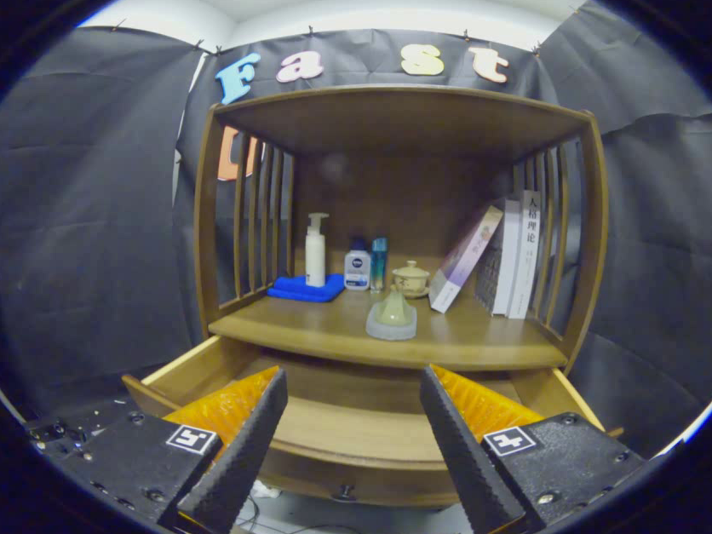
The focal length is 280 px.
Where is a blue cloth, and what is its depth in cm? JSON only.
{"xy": [290, 288], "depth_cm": 55.9}
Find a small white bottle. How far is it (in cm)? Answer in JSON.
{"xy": [312, 241], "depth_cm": 59.7}
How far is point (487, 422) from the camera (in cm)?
8.2
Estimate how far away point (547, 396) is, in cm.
26.7
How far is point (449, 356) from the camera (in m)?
0.323
